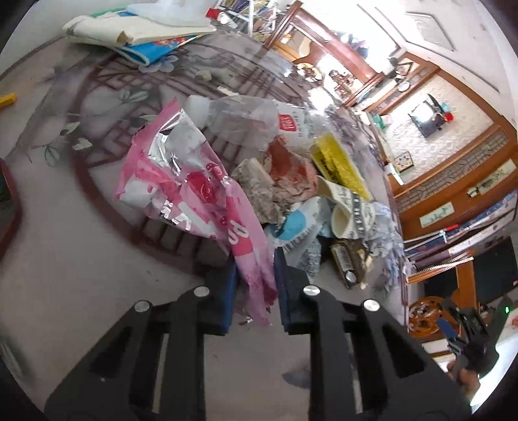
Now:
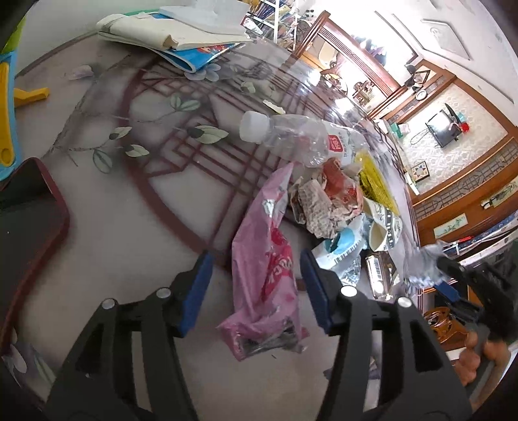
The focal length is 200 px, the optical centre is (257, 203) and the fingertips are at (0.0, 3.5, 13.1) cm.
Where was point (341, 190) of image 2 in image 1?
[289, 170]
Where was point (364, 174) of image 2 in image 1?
[330, 157]
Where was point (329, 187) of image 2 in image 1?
[276, 168]
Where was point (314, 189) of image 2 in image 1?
[252, 169]
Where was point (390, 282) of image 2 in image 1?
[363, 271]
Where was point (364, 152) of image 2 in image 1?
[327, 133]
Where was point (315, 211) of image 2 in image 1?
[254, 193]
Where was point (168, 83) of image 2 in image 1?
[121, 77]
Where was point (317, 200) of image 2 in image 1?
[256, 180]
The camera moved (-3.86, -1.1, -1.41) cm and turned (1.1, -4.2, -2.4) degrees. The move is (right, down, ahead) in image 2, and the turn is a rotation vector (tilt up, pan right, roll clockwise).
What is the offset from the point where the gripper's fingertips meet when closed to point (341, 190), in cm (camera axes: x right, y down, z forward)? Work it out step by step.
In image 1: (289, 170)
Lens distortion: too large to triangulate
Depth by eye ≈ 17.3 cm
Right of the camera ≈ 7.7 cm
Down from the camera ≈ -1.2 cm
From the fingertips = (right, down, depth) - fingertips = (7.7, -1.2, 17.3) - (0.0, 3.5, 13.1) = (7.7, -4.7, 4.2) cm
Between the fingers? no
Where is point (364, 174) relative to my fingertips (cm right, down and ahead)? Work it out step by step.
In image 1: (330, 157)
Lens distortion: too large to triangulate
Depth by eye ≈ 26.3 cm
Right of the camera ≈ 15.8 cm
Down from the camera ≈ -4.3 cm
From the fingertips = (right, down, depth) - fingertips = (15.8, -4.3, 26.3) - (0.0, 3.5, 13.1) = (15.8, -7.8, 13.2) cm
Between the fingers? no
